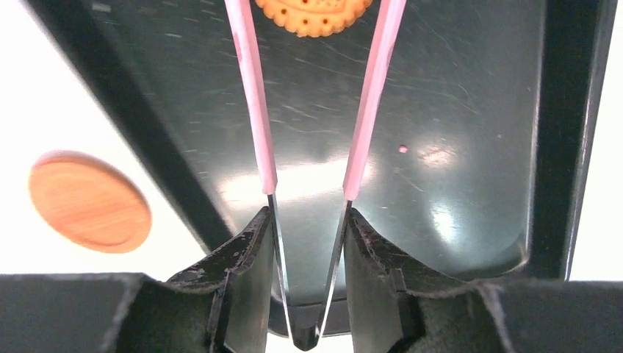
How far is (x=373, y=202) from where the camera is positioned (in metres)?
0.219

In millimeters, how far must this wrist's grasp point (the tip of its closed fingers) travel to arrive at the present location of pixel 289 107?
68

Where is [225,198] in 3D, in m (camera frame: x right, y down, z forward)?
(-0.063, 0.015, 0.225)

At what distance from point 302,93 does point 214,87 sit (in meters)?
0.050

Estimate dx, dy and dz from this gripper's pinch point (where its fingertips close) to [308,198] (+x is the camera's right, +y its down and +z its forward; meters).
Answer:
(-0.003, -0.001, 0.072)

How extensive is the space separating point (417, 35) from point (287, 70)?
69 mm

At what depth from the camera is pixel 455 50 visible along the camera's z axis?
0.162m

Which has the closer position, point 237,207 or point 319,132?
point 319,132

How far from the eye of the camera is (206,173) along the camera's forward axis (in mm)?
214

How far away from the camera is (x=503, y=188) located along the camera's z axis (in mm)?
206

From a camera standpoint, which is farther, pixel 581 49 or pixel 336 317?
pixel 336 317

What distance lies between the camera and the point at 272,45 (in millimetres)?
166

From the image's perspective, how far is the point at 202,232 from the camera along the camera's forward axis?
0.220m

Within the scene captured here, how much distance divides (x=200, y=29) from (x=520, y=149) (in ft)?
0.640

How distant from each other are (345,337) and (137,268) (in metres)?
0.206

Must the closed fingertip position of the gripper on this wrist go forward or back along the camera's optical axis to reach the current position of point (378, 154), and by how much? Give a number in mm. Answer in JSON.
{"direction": "forward", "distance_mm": 49}

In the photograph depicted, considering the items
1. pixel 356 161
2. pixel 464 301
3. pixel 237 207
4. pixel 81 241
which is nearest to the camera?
pixel 464 301

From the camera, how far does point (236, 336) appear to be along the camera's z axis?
6.5 centimetres

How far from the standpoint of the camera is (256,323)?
0.087 metres

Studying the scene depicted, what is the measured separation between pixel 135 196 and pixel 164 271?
0.086 metres

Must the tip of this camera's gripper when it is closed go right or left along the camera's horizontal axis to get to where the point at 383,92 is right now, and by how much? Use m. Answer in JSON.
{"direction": "right", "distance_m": 0.040}

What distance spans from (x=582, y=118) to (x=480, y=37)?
0.213ft

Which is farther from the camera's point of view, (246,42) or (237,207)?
(237,207)

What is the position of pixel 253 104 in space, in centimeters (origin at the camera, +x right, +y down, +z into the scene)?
(-2.1, -2.5, 11.0)

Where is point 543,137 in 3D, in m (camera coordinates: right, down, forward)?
(0.132, -0.022, 0.181)

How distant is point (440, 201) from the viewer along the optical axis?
215 millimetres

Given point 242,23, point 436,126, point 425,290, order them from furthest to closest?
point 436,126 > point 242,23 > point 425,290
